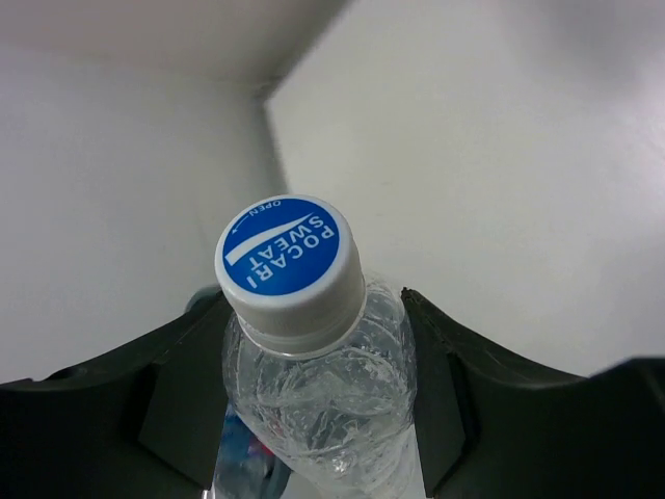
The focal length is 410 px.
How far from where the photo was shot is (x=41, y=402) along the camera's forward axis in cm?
5.0

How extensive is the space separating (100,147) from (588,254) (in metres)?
0.67

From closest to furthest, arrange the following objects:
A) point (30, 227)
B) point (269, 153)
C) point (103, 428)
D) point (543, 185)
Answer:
point (103, 428), point (543, 185), point (30, 227), point (269, 153)

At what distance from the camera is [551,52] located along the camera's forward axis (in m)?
0.40

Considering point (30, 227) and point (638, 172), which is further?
point (30, 227)

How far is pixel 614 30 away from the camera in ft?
1.19

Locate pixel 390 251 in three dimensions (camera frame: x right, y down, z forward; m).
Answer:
(0.075, 0.001, 0.570)

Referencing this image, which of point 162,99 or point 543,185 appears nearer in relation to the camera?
point 543,185

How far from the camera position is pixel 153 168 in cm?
65.9

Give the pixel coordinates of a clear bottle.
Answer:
(323,395)

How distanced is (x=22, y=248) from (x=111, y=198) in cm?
13.4

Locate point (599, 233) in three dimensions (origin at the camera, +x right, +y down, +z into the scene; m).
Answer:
(0.245, -0.015, 0.376)

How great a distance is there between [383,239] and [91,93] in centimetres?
51.3

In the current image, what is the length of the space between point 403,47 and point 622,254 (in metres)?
0.37

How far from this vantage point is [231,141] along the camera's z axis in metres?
0.76

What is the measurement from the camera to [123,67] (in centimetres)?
68.0

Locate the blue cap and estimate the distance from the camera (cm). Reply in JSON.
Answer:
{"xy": [283, 248], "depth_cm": 9.4}

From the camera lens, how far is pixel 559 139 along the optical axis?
15.72 inches

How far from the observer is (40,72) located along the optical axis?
0.60 metres
